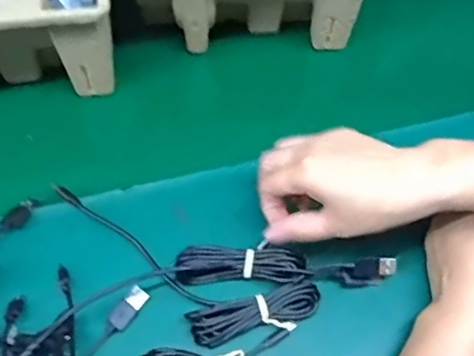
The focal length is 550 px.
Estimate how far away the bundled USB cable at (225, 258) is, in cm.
39.4
